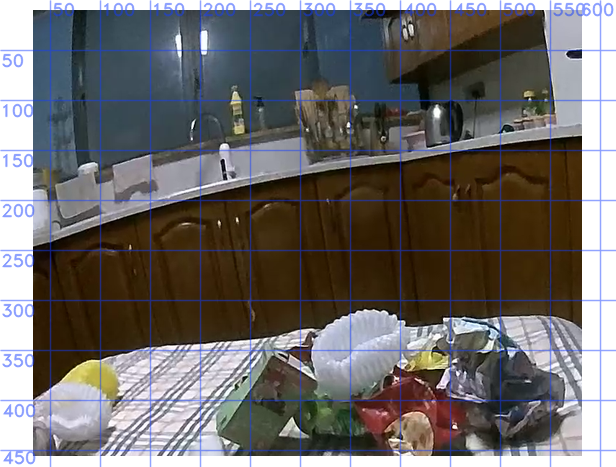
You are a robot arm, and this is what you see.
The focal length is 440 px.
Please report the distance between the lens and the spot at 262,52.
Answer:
2.28 meters
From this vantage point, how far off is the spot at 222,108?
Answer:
2.23 meters
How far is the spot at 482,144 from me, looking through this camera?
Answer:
1.19 meters
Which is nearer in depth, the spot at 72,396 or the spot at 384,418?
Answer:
the spot at 384,418
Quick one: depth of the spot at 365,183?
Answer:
1.75 meters
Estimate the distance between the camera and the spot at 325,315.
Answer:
1.73 meters
